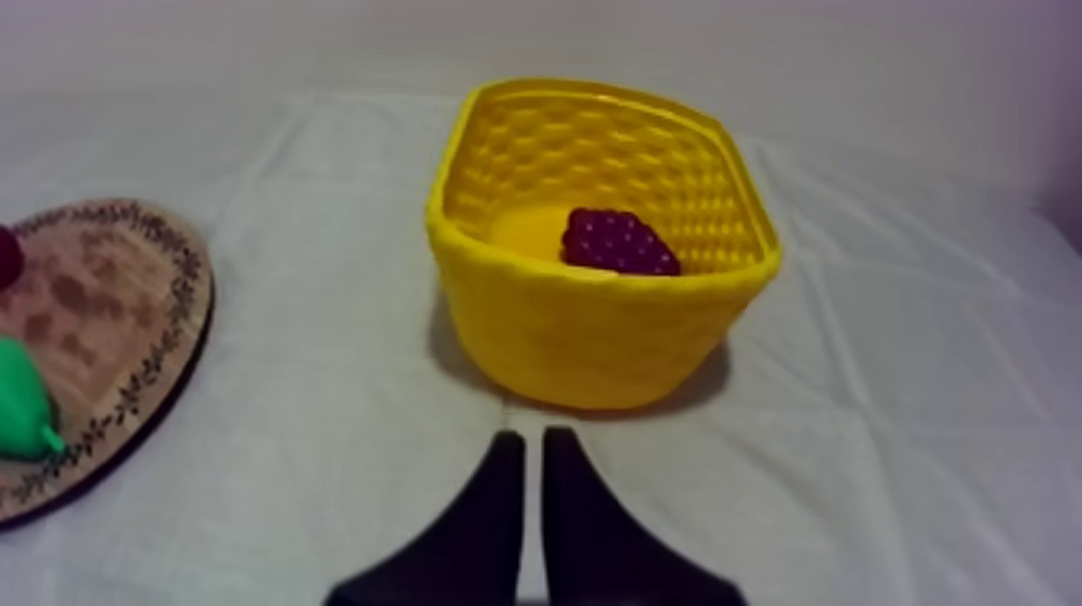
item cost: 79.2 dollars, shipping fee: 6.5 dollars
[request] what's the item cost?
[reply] 79.2 dollars
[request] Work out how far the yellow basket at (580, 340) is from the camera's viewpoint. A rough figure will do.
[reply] The yellow basket at (580, 340) sits about 0.29 meters away.
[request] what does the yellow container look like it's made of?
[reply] it looks like it's made of plastic.
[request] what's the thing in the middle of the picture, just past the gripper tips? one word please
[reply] basket
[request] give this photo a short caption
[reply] robot gripper over a tabletop scene
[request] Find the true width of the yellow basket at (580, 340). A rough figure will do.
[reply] That'd be about 0.16 meters.
